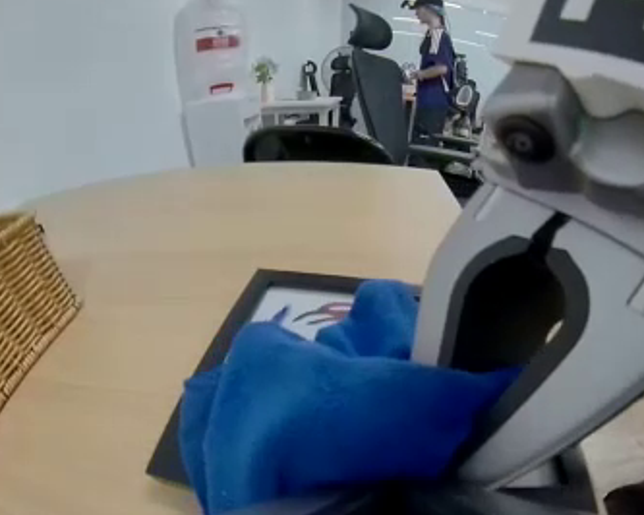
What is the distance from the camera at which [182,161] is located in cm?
139.8

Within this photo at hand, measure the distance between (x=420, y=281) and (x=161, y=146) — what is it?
1.368 meters

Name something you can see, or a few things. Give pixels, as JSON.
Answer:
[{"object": "cloth", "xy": [308, 424]}]

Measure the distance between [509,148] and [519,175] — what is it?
0.014m

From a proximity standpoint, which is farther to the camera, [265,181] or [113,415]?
[265,181]

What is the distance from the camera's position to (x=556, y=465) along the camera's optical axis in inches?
3.22

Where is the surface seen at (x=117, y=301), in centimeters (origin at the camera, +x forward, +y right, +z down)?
(22.8, -17.4, 2.7)

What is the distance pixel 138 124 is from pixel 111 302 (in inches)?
45.68

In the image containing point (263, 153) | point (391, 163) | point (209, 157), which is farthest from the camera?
point (209, 157)

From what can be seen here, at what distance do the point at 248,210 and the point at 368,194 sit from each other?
0.498ft

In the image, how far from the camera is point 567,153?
7.6cm

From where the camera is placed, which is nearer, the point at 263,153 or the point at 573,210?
the point at 573,210

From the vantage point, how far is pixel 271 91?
213.1 cm

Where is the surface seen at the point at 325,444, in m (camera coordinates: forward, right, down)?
(0.068, 0.000, 0.050)

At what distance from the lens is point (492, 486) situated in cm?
7.2

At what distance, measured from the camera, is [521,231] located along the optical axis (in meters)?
0.099

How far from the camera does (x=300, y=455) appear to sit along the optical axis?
0.220ft

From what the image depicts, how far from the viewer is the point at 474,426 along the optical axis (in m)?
0.085
